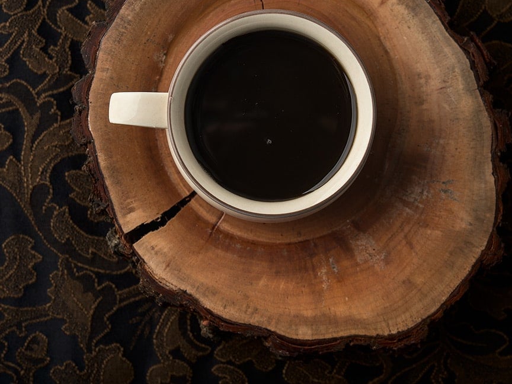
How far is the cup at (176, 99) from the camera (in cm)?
27.8
